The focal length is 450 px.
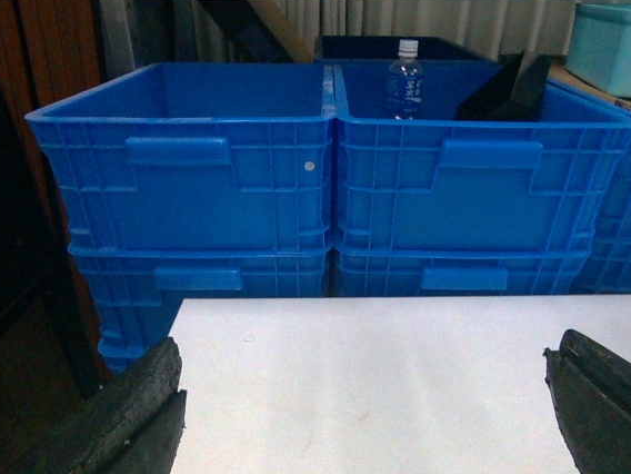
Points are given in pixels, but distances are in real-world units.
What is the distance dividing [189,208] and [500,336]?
0.362 meters

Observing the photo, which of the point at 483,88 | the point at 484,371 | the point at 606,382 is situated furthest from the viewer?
the point at 483,88

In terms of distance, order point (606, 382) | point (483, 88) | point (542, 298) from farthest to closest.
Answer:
point (483, 88), point (542, 298), point (606, 382)

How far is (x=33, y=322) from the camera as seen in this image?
0.920m

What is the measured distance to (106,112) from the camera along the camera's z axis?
58.1 cm

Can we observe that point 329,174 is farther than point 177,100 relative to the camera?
No

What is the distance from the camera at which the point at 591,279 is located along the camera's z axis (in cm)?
58.0

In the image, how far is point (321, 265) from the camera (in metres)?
0.530

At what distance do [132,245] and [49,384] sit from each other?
655mm

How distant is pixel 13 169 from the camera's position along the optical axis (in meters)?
0.863

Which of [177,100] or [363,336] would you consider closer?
[363,336]

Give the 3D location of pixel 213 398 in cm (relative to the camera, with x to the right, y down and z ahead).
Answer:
(-9.1, 14.6, 40.0)

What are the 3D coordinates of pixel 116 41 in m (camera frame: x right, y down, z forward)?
(-0.311, -0.305, 0.719)

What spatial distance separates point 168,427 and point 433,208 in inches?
17.49

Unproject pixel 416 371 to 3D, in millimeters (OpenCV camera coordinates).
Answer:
(98, 130, 428)

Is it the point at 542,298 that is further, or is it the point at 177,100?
the point at 177,100

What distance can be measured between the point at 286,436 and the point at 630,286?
504mm

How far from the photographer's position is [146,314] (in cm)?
56.5

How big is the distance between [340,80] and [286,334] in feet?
1.246

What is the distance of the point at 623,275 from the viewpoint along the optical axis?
57.1 centimetres

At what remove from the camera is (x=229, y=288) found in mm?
527

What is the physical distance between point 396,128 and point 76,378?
38.54 inches

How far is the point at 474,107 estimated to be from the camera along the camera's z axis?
75.8 cm
